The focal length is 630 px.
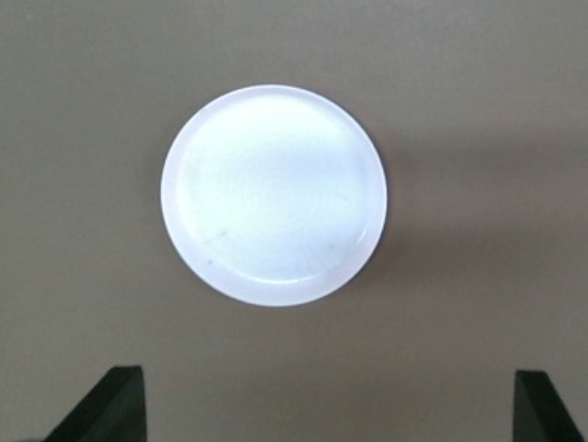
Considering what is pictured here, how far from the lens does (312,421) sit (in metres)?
0.581

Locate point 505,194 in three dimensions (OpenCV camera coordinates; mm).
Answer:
(177, -22, 509)

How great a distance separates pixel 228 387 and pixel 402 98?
29.7 cm

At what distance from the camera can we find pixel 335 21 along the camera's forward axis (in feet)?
1.625

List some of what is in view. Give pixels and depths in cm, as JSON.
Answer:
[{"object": "white plate", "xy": [273, 194], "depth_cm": 53.7}]

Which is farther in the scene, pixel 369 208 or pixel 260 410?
pixel 260 410

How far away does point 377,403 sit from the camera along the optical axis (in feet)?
1.864

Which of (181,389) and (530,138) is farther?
(181,389)

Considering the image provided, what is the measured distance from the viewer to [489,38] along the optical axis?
480 mm

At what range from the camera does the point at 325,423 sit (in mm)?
580

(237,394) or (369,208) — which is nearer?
(369,208)

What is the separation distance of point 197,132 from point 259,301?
15.1 centimetres

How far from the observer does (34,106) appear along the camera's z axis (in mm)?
548

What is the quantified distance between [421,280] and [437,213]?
0.060m

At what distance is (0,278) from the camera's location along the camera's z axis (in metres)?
0.590

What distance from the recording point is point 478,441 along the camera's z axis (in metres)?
0.562

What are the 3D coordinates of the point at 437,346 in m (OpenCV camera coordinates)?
(0.126, 0.109, 0.548)

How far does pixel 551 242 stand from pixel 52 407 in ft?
1.526
